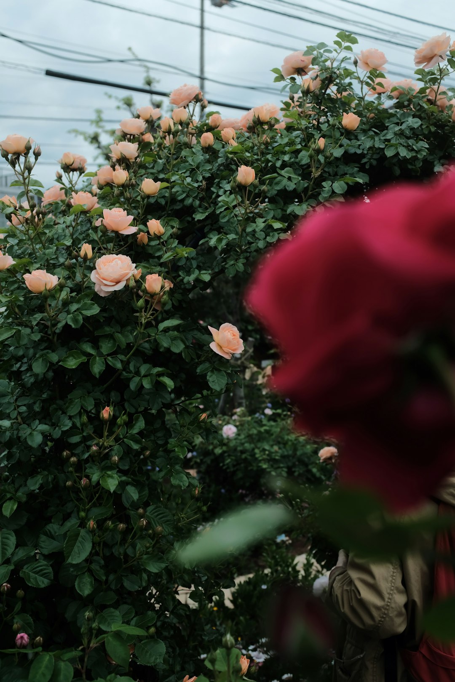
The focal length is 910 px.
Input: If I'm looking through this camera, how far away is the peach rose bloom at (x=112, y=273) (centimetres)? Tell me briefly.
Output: The peach rose bloom at (x=112, y=273) lies at roughly 168.6 cm from the camera.
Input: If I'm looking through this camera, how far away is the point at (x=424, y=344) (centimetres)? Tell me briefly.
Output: The point at (x=424, y=344) lies at roughly 73.7 cm from the camera.
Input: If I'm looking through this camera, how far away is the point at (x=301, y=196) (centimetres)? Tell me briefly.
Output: The point at (x=301, y=196) lies at roughly 193.2 cm from the camera.
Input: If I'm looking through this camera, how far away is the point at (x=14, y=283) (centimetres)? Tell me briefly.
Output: The point at (x=14, y=283) lies at roughly 181.7 cm from the camera.
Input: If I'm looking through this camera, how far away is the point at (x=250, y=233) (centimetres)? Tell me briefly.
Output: The point at (x=250, y=233) lies at roughly 186.1 cm from the camera.
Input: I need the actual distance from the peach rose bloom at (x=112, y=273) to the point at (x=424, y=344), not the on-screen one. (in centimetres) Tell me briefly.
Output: Between the peach rose bloom at (x=112, y=273) and the point at (x=424, y=344), the distance is 102.7 cm.
